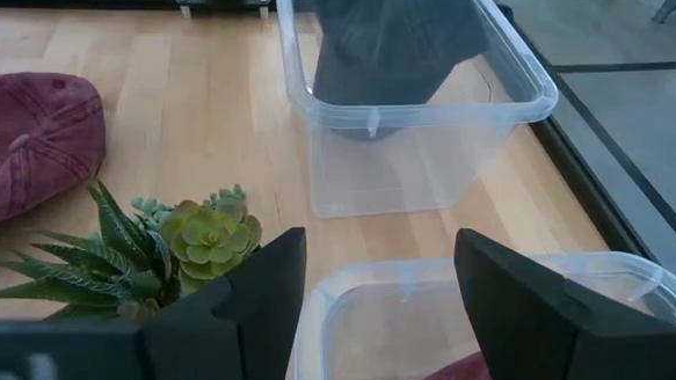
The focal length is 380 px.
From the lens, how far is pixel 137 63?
459mm

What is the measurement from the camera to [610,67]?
2.10 m

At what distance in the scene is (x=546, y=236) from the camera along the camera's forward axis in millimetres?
366

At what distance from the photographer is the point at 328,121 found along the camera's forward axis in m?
0.23

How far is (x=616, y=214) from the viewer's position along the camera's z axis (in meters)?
0.36

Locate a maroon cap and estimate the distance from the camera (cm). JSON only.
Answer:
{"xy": [29, 136], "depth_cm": 30.4}

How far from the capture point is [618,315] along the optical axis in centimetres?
6.0

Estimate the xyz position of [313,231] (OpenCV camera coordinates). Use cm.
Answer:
(-2.2, 3.8, 34.9)

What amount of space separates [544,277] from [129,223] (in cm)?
22.3

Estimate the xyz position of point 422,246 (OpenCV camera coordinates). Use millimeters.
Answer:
(79, 52, 351)

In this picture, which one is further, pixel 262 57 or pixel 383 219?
pixel 262 57

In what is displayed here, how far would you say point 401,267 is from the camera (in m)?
0.17

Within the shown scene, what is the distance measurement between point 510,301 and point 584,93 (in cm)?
232.0

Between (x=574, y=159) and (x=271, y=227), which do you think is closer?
(x=271, y=227)

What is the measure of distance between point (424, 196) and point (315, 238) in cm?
10.7

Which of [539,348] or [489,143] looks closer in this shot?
[539,348]

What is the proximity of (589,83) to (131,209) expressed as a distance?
7.685 feet

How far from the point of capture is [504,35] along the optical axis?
305mm
